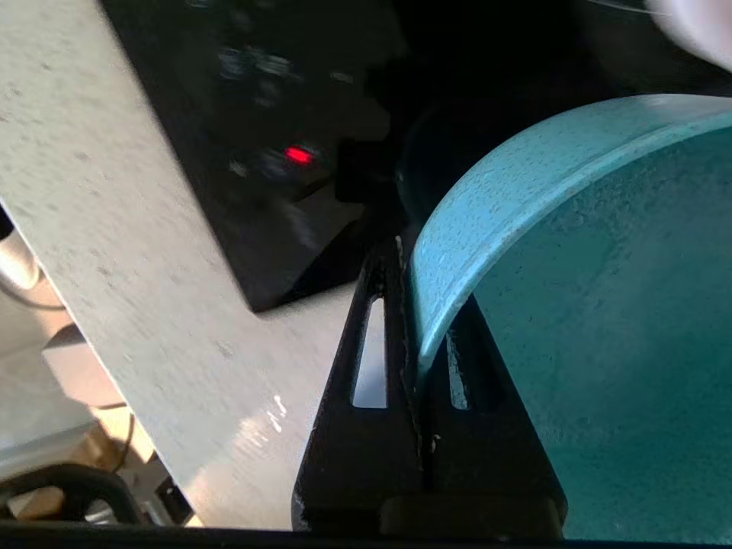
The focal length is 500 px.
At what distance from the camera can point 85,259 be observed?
267 mm

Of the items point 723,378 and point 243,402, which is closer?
point 723,378

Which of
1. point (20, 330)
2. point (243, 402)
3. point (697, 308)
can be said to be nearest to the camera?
point (697, 308)

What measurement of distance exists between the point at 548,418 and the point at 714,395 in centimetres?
5.7

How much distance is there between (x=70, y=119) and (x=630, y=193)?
25.0 cm

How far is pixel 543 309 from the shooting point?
17.0 centimetres

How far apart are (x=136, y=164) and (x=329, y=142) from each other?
0.099m

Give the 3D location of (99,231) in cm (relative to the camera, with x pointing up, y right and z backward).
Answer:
(2.3, -14.3, -26.2)

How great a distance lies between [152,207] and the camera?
0.257 m

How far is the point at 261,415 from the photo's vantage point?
0.979 ft

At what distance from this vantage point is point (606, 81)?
240 millimetres

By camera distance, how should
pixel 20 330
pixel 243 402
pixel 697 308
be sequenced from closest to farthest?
pixel 697 308 → pixel 243 402 → pixel 20 330

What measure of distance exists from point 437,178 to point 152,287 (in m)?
0.165

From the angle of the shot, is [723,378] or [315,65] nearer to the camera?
[723,378]

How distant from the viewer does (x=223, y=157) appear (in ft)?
0.808

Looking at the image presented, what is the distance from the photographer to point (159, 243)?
0.865ft

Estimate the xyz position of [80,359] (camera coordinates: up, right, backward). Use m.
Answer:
(-0.184, -0.617, -1.049)

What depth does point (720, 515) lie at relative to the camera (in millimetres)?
161

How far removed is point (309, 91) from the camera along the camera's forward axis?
0.781 ft

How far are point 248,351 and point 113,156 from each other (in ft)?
0.411

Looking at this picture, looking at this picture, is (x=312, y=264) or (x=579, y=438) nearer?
(x=579, y=438)

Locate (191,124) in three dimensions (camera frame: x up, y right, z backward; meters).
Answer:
(0.073, -0.086, -0.242)

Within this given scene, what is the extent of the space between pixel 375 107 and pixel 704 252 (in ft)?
0.495
